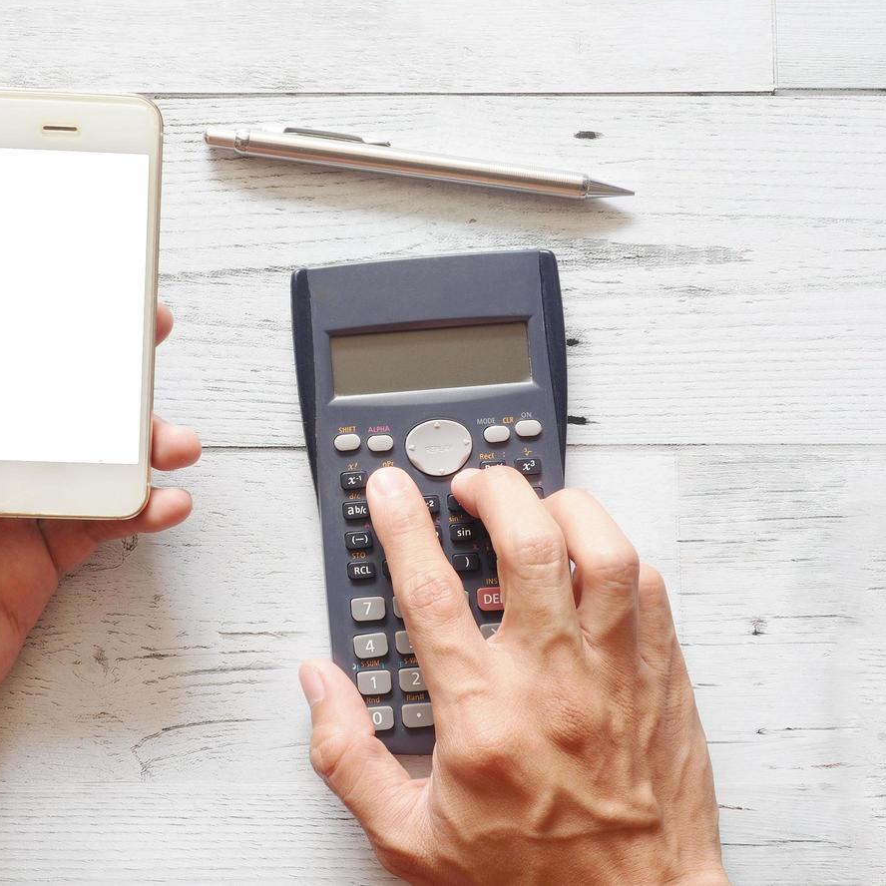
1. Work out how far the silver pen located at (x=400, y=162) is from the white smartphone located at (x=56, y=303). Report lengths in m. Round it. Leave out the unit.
0.12
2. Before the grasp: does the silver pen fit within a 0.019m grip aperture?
yes
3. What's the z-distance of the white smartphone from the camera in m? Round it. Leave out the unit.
0.42
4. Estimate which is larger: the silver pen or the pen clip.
silver pen
